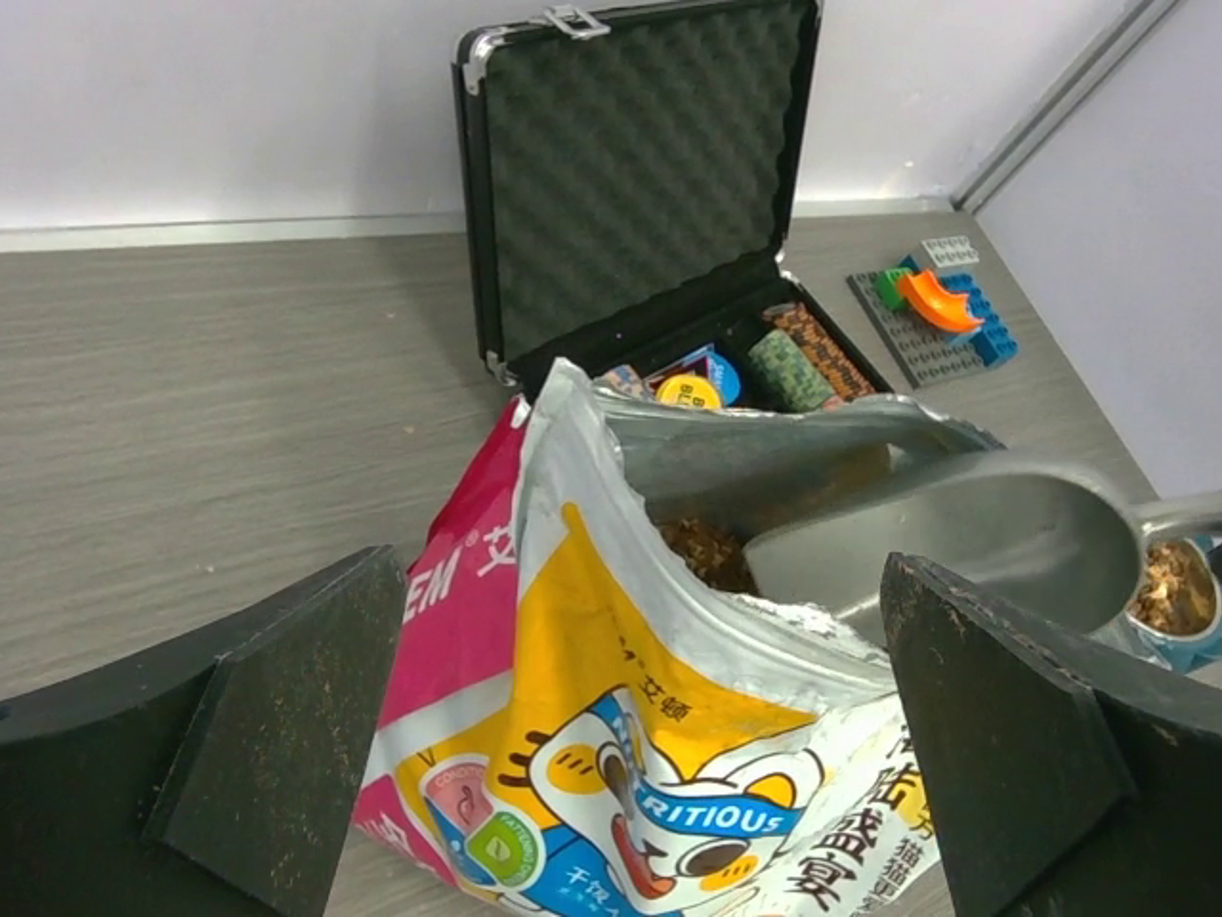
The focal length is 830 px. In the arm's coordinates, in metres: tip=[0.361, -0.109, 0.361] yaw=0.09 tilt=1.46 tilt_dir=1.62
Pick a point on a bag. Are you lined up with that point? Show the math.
Bag: at (646, 763)
Where the gripper would land if lowered straight down: (446, 795)
Offset right in the picture: about 0.043 m
Offset up in the picture: about -0.008 m (measured in the arm's xy plane; from this camera angle, the point appears above the landing spot)
Picture right, in the arm's axes = (cos(yaw), sin(yaw)) = (cos(0.09), sin(0.09)) = (0.996, 0.090)
Picture up, in the arm's axes = (-sin(yaw), cos(yaw)) = (-0.090, 0.996)
Move = offset right * picture right + offset up * picture up = 0.043 * (0.996, 0.090) + (-0.008) * (-0.090, 0.996) = (0.044, -0.004) m
Target = tip + move = (0.361, -0.109) + (0.044, -0.004) = (0.405, -0.113) m
Distance to move = sqrt(0.044^2 + (-0.004)^2) = 0.044 m
Lined up (within 0.02 m)? 0.044 >= 0.02, so no
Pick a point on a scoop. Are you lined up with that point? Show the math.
Scoop: at (1011, 516)
Where the gripper would land if lowered straight down: (446, 795)
Offset right in the picture: about 0.165 m
Offset up in the picture: about 0.078 m
Picture right, in the arm's axes = (cos(yaw), sin(yaw)) = (cos(0.09), sin(0.09)) = (0.996, 0.090)
Picture up, in the arm's axes = (-sin(yaw), cos(yaw)) = (-0.090, 0.996)
Move = offset right * picture right + offset up * picture up = 0.165 * (0.996, 0.090) + 0.078 * (-0.090, 0.996) = (0.157, 0.093) m
Target = tip + move = (0.361, -0.109) + (0.157, 0.093) = (0.518, -0.016) m
Distance to move = sqrt(0.157^2 + 0.093^2) = 0.182 m
Lined up (within 0.02 m)? 0.182 >= 0.02, so no
